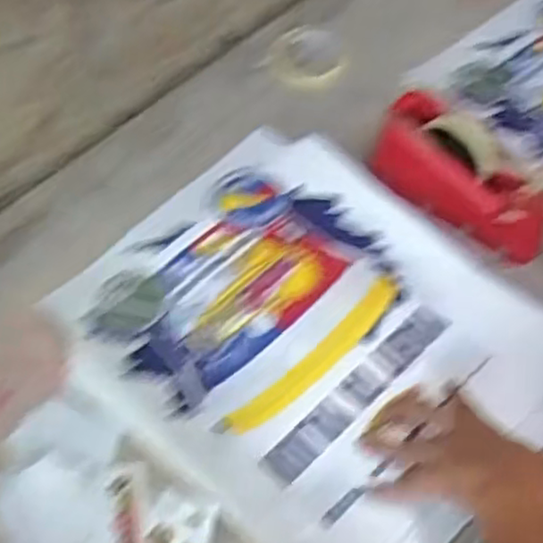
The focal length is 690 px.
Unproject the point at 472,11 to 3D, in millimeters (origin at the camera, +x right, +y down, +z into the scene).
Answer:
(274, -353, 957)

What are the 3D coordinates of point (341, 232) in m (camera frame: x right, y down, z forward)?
(0.074, -0.041, 0.731)

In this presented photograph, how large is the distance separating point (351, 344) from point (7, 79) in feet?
1.54

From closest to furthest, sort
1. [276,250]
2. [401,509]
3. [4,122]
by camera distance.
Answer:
[401,509] → [276,250] → [4,122]

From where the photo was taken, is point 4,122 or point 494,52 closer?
point 4,122

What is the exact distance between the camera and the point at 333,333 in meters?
0.67

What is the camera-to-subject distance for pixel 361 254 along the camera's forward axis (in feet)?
2.33

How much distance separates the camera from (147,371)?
2.181ft

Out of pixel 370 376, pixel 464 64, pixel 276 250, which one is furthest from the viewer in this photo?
pixel 464 64

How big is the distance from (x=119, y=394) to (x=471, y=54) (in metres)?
0.60

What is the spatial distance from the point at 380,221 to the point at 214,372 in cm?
23.7

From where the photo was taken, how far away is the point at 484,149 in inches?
28.10

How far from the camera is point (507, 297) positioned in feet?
2.27

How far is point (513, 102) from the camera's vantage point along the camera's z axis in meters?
0.84

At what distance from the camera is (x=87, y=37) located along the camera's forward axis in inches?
31.88

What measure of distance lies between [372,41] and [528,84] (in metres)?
0.21

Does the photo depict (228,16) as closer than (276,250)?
No

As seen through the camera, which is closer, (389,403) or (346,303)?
(389,403)

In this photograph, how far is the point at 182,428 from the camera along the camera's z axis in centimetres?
62.6

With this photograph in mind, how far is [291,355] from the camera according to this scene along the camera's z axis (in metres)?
0.67

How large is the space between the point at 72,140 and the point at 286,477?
1.682 ft

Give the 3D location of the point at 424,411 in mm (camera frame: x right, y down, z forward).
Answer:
(132, 120, 589)

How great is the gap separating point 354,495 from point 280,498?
2.49 inches
